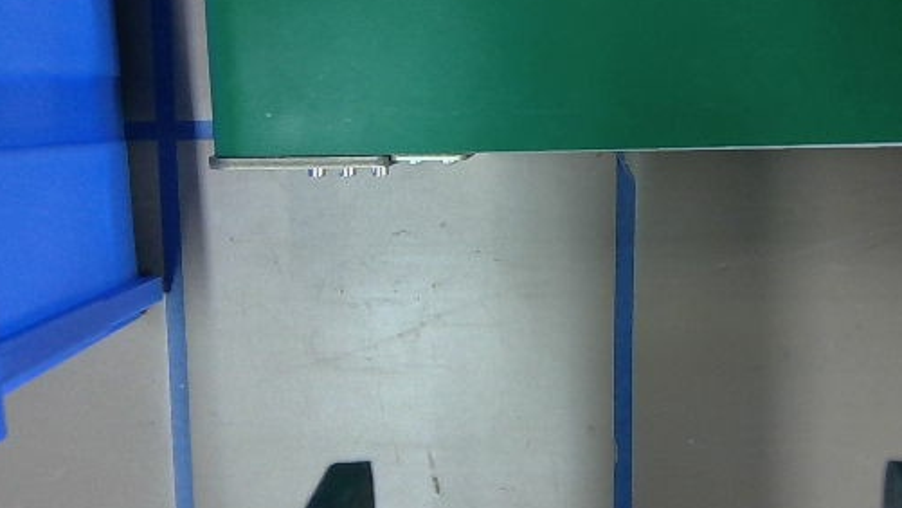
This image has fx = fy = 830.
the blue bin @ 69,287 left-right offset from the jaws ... 24.2 centimetres to the left
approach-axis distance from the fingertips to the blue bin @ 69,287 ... 21.4 centimetres
